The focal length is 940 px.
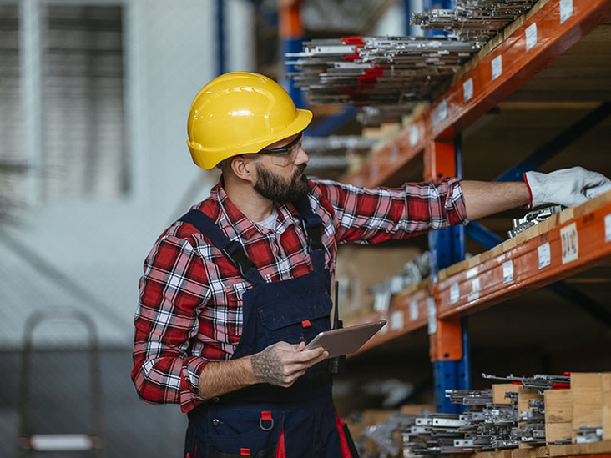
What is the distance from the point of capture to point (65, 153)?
10.4 m

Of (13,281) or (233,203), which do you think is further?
(13,281)

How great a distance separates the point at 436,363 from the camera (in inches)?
158

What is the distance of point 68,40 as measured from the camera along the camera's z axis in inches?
414

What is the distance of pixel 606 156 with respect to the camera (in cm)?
447

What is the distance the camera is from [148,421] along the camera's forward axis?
9.38 metres

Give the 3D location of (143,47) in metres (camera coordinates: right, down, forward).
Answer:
(-1.81, -2.03, 10.48)

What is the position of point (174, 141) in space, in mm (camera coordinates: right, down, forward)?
(-1459, -973, 10429)

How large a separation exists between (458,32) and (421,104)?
0.93 meters

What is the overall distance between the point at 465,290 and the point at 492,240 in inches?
13.4

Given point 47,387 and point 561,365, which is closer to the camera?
point 561,365

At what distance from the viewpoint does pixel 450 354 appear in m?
3.99

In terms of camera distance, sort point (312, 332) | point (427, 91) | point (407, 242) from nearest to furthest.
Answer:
point (312, 332), point (427, 91), point (407, 242)

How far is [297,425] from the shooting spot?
3.23m

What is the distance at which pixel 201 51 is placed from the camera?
10550mm

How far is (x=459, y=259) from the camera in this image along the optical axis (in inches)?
158

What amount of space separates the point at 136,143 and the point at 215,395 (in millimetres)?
7684

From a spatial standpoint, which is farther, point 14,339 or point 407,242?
point 14,339

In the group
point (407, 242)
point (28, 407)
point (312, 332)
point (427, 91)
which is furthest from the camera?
point (28, 407)

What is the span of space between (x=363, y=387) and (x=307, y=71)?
202 inches

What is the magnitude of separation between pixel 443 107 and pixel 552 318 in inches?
67.6

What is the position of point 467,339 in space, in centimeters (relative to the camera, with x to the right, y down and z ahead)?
(69, 47, 397)

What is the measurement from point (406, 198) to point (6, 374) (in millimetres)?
6884
